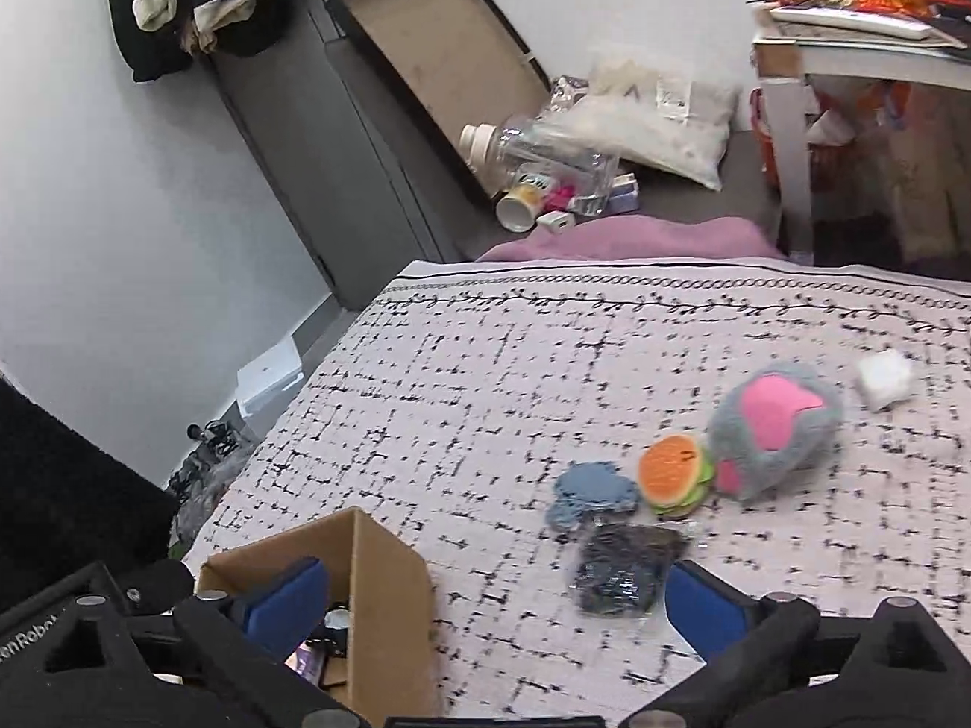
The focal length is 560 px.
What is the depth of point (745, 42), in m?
0.674
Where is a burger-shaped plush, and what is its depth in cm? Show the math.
Position in the image: (675, 476)
Endpoints: (643, 498), (707, 450)
Size in pixels = sqrt((707 - 643)^2 + (498 - 450)^2) = 80 px
Actual size: about 5.3 cm
Distance from the camera = focal length * actual size / size in pixels = 560 * 5.3 / 80 = 37.1 cm
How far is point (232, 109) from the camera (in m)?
1.273
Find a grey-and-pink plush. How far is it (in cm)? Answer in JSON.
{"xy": [774, 430], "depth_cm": 30.8}
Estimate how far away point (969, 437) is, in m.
0.299
